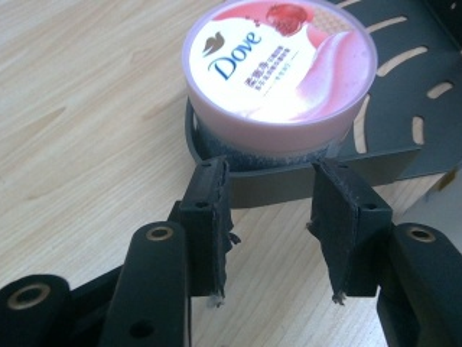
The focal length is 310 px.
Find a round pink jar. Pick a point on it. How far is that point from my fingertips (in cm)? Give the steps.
Where the fingertips would meet: at (269, 194), depth: about 11.4 cm
Round pink jar: at (279, 55), depth: about 15.3 cm
Ahead = object depth - fingertip depth = 15.3 - 11.4 = 3.9 cm
Right of the fingertips: about 0.8 cm
Down from the fingertips: about -6.5 cm
Straight-line distance = sqrt(ahead^2 + right^2 + down^2) = sqrt(3.9^2 + 0.8^2 + (-6.5)^2) = 7.6 cm
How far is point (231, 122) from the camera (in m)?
0.139
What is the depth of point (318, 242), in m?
0.182
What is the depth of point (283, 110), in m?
0.137
